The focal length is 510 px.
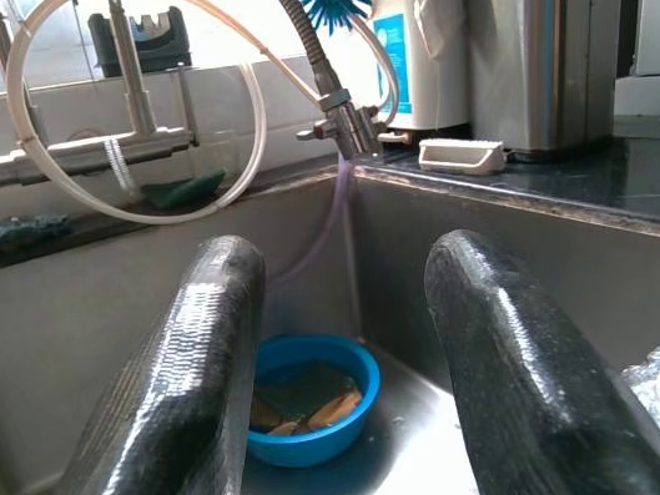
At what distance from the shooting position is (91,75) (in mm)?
469

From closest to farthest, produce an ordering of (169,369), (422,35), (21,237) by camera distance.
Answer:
(169,369), (21,237), (422,35)

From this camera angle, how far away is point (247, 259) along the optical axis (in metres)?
0.09

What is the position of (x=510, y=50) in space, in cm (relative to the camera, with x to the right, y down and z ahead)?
(16.1, -17.6, 44.9)

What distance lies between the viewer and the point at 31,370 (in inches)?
16.99

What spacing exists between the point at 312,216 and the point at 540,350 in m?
0.50

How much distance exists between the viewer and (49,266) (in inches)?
16.68

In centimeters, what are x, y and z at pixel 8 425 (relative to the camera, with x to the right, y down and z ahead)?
(-27.7, 15.4, 43.0)

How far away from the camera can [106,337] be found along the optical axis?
0.46 meters

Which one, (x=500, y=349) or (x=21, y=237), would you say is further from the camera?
(x=21, y=237)

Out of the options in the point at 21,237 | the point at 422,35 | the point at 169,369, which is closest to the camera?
the point at 169,369

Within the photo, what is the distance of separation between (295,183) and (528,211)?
0.25 m

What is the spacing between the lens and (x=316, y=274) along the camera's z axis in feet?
1.90

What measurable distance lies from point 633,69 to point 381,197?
403 millimetres

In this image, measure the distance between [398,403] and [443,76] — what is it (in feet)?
1.08

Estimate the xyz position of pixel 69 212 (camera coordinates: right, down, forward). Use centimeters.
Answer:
(-23.7, -3.2, 44.8)

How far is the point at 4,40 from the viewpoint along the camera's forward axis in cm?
39.3

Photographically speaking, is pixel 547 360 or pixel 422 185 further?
pixel 422 185

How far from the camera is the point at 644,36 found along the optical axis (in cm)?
62.8

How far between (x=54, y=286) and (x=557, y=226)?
0.41m

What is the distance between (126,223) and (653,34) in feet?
2.13

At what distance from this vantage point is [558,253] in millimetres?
364
